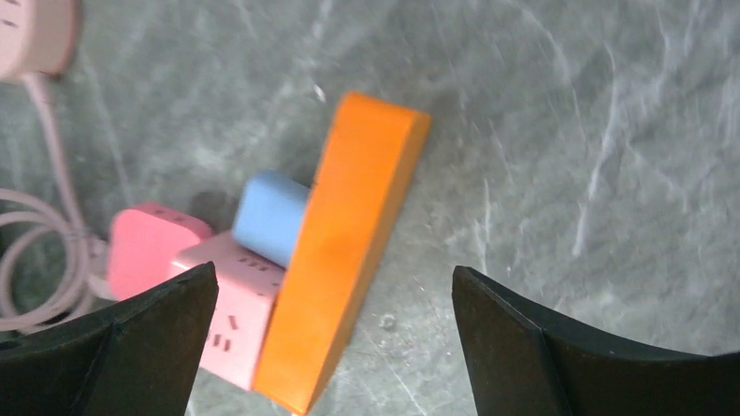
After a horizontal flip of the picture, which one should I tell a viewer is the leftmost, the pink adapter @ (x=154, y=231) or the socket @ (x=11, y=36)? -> the pink adapter
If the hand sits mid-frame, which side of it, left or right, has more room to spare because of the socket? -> right
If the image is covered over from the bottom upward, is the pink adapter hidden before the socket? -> yes
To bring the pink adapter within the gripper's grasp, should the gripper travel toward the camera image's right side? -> no
